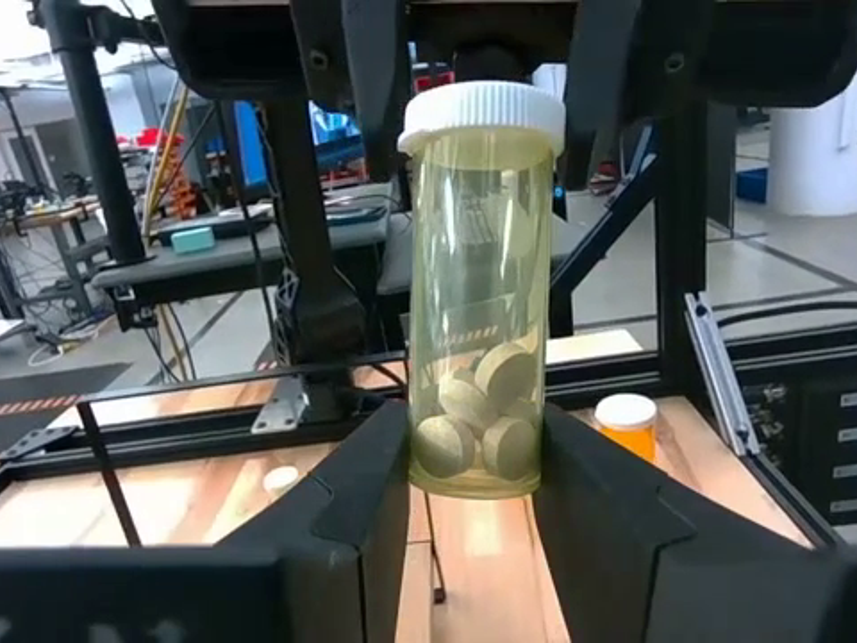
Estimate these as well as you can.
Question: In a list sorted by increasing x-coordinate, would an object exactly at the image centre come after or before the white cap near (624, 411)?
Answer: before

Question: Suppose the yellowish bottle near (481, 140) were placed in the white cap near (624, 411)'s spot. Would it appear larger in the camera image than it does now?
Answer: no

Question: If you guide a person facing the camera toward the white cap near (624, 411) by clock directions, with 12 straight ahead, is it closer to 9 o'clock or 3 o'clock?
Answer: 9 o'clock

